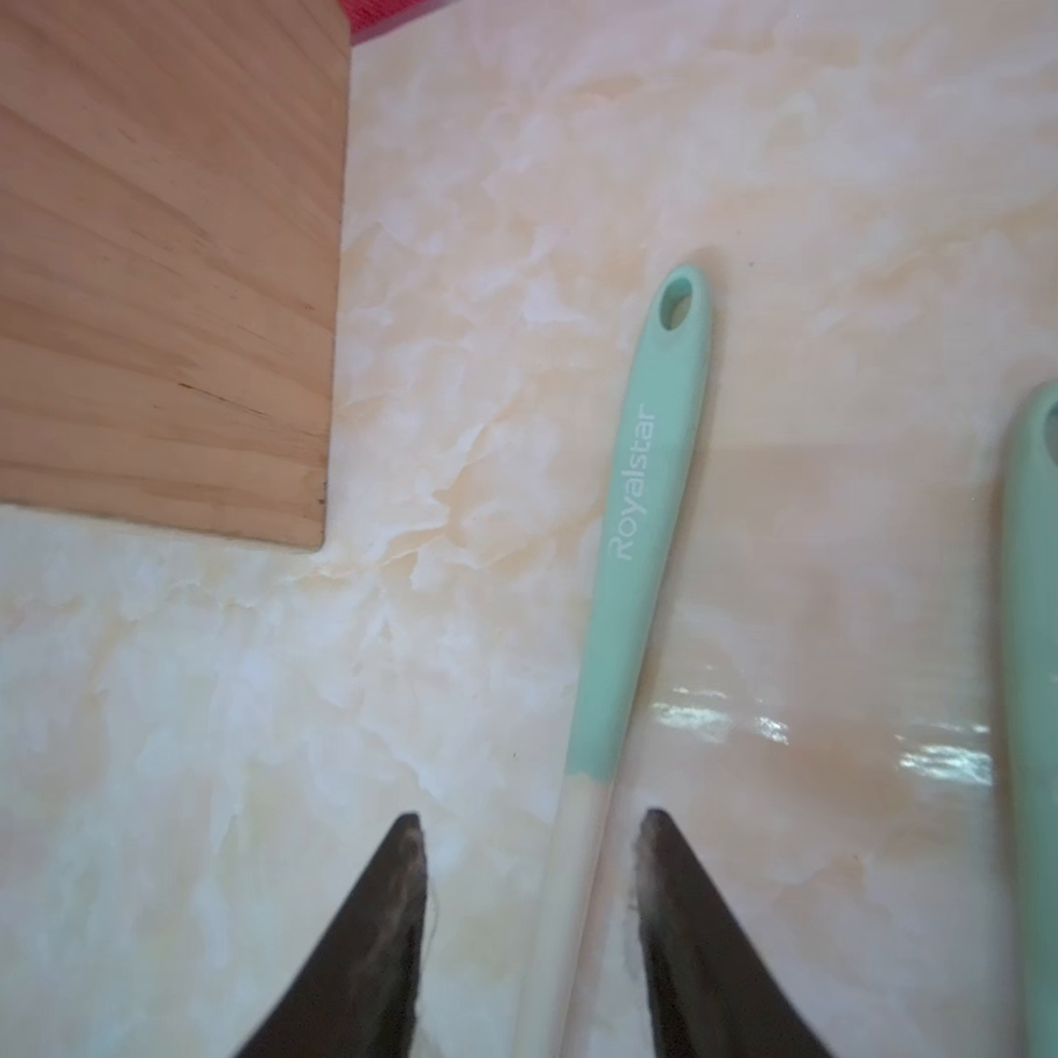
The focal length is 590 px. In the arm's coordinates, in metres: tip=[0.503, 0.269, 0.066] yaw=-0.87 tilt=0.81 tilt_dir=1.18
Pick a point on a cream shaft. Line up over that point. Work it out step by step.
Cream shaft: pixel (567, 900)
Going straight down, the gripper lands at: (613, 792)
Offset right in the image ≈ -0.012 m
Offset up in the image ≈ -0.024 m
Image right, in the arm's axes = (cos(yaw), sin(yaw)) = (cos(-0.87), sin(-0.87)) = (0.645, -0.764)
Image up, in the arm's axes = (-sin(yaw), cos(yaw)) = (0.764, 0.645)
Move = offset right × image right + offset up × image up = -0.012 × (0.645, -0.764) + (-0.024) × (0.764, 0.645) = (-0.026, -0.006) m
Target = tip + move = (0.503, 0.269) + (-0.026, -0.006) = (0.477, 0.263) m
Length of the move = √((-0.026)² + (-0.006)²) = 0.027 m
Lined up already (within 0.02 m)? 0.027 ≥ 0.02, so no
